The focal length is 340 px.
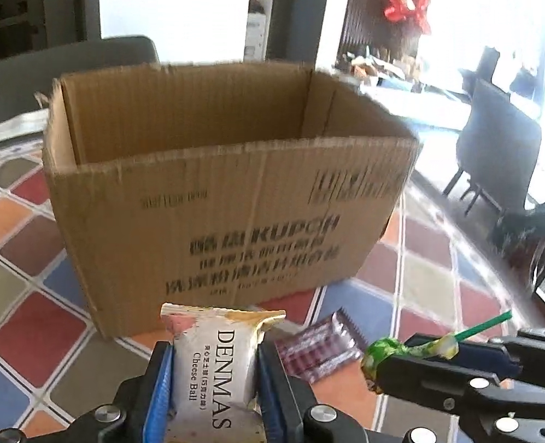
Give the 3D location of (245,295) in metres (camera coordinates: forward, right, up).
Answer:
(0.244, -0.020, -0.055)

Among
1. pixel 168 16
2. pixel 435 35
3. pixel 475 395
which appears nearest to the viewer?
pixel 475 395

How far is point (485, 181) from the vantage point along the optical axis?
4.191 feet

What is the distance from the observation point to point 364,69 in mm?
2173

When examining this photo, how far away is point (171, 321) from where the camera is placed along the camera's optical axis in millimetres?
125

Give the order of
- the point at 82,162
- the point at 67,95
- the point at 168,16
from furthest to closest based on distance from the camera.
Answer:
the point at 168,16, the point at 82,162, the point at 67,95

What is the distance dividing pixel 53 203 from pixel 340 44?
2653mm

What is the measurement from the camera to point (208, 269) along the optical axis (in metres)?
0.202

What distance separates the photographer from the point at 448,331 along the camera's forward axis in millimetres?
284

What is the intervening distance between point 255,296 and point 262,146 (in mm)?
133

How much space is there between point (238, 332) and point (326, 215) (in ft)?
0.395

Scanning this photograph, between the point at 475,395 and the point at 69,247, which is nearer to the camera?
the point at 475,395

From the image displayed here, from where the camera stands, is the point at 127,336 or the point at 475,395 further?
the point at 127,336

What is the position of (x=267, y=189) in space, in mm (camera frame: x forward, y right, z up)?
(176, -3, 17)

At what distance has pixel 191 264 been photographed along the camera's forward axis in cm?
19.2

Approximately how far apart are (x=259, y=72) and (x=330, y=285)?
0.654 feet

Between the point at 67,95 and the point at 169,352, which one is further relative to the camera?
the point at 67,95

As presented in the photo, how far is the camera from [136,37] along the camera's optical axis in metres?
0.561

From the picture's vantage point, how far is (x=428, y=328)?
11.13 inches

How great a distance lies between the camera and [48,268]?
0.250 meters

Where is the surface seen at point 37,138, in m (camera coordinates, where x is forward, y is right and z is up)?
(0.416, -0.351, 0.142)

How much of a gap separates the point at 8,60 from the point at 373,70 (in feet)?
7.270

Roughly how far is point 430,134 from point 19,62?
10.029 feet
